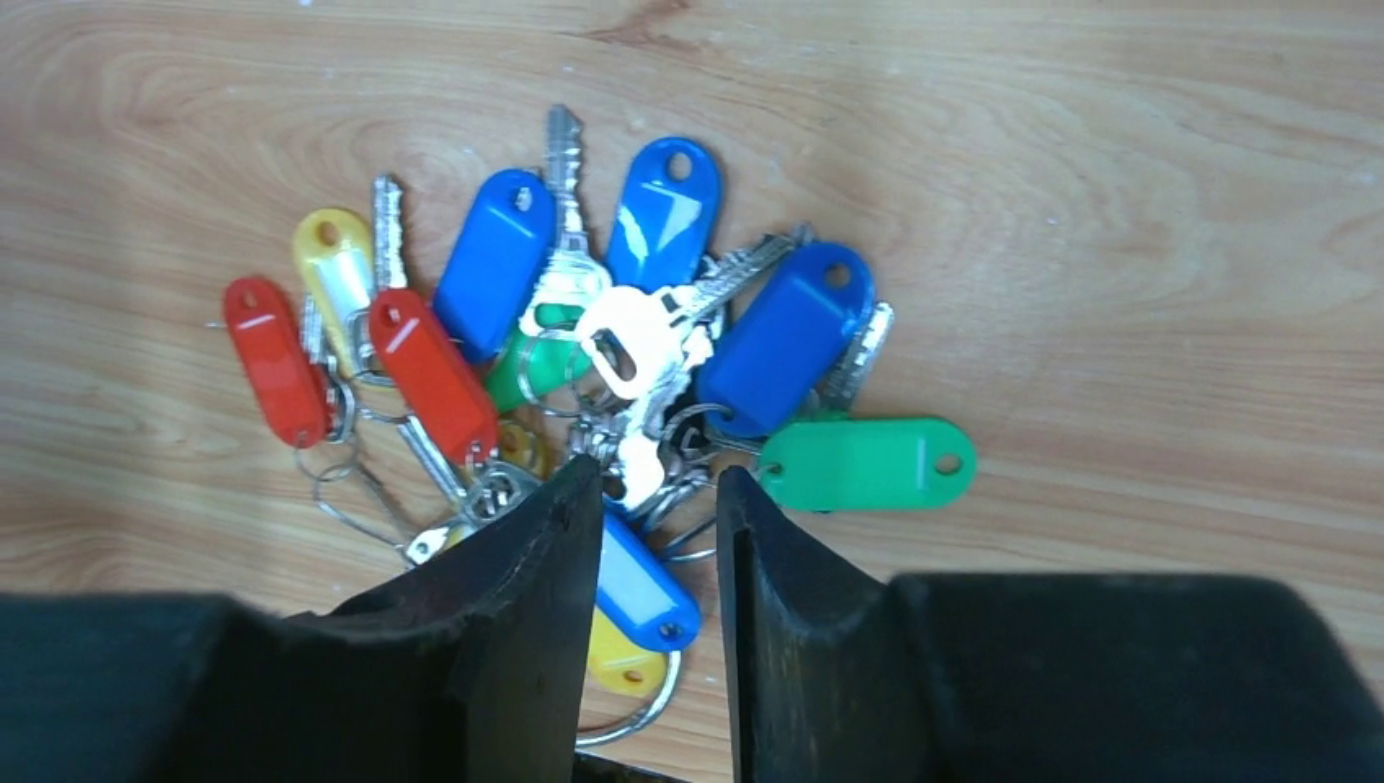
Estimate the camera's range to the blue-tagged key at column 496, row 260. 163 millimeters
Next: overall length of the blue-tagged key at column 496, row 260. 46 millimeters
